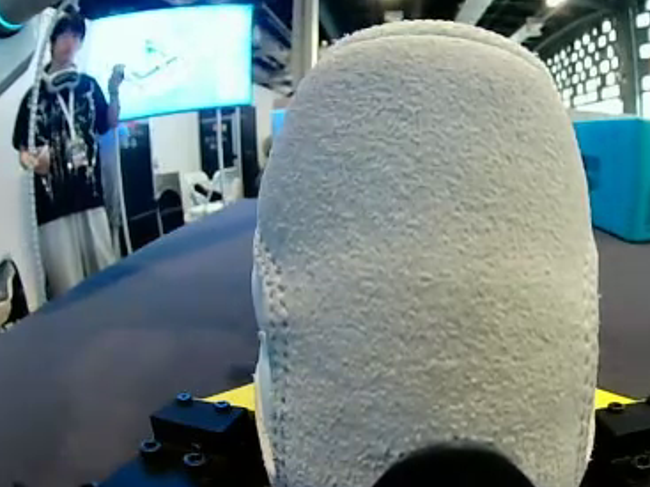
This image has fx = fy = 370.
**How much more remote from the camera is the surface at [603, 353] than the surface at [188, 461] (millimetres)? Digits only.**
82

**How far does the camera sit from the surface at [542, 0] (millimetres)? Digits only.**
4979

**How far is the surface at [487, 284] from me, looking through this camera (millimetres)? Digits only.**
52

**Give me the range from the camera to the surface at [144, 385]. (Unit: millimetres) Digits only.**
181

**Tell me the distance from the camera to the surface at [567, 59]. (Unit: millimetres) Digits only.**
5462

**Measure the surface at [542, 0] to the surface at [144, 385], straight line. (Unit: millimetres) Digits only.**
7733

